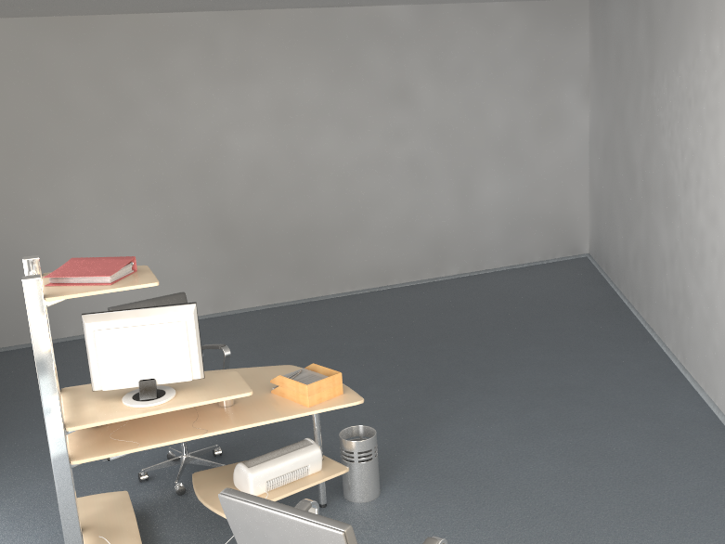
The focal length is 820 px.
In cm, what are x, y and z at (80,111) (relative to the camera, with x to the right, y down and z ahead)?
(-261, -148, 760)

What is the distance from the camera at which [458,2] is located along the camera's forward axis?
866cm

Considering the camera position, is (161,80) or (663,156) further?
(161,80)

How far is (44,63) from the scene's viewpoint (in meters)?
7.41

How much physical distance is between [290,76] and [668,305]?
13.9 ft

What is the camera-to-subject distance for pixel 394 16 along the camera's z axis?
8.54 metres

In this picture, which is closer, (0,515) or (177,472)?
(0,515)

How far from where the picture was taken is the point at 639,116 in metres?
7.25

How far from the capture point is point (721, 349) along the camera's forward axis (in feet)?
17.4

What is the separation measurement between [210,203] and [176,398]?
4.61m

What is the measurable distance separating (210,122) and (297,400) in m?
4.64

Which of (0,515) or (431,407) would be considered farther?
(431,407)

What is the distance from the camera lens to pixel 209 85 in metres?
7.98

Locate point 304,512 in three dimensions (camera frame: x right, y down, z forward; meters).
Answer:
(-0.17, 0.71, 2.43)

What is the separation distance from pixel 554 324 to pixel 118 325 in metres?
4.68

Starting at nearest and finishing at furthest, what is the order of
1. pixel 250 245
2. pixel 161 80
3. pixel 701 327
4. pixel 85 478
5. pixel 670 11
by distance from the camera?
pixel 85 478 < pixel 701 327 < pixel 670 11 < pixel 161 80 < pixel 250 245

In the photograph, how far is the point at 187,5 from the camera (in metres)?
7.14

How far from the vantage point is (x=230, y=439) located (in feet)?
18.0

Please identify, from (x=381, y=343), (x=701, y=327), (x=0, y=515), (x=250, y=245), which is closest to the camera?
(x=0, y=515)

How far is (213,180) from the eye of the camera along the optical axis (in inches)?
322

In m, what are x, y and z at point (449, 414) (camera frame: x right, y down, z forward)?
(0.60, 0.98, 5.65)

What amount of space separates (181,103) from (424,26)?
8.86 ft

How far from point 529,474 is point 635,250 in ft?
11.6
